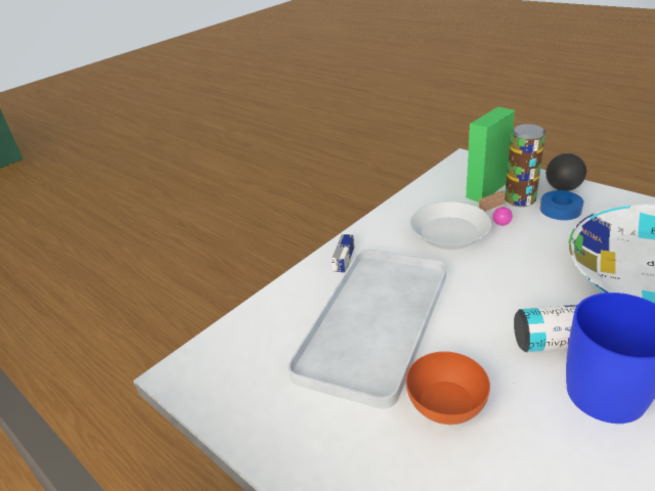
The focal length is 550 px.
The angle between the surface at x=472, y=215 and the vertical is 41°.
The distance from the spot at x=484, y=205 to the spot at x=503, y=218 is 0.060 m.
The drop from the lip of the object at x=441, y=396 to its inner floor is 0.033 m.
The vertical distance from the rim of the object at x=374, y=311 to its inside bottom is 0.016 m.
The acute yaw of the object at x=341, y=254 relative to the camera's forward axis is 19°.
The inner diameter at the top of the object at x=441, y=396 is 0.088 m.
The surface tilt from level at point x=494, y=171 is 90°.
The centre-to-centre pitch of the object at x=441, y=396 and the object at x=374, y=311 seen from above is 0.165 m.
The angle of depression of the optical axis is 35°.
